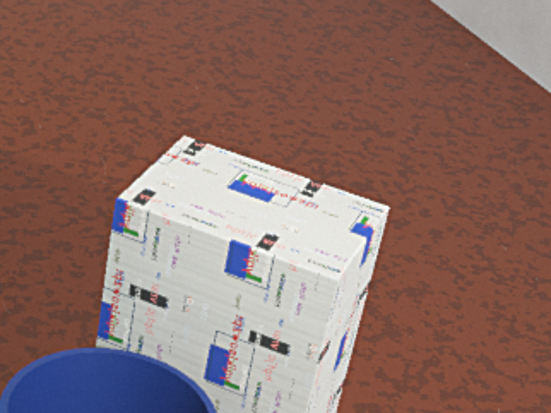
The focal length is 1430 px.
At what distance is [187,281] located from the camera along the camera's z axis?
1.749ft

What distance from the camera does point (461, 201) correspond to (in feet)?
2.921

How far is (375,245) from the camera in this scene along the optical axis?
1.836 ft

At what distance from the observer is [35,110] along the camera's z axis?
2.938ft

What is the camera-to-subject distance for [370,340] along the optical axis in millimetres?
747

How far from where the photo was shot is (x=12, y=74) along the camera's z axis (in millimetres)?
932
